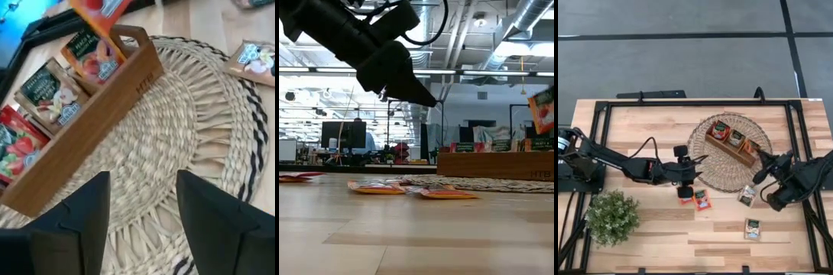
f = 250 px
Depth to the tea sachets at 7,146, please. In centimeters, please.
=> 27.7 centimeters.
what's the side-to-side gap from the fingers to the tea sachets at 7,146
In centimeters, please.
=> Left: 13.9 centimeters.
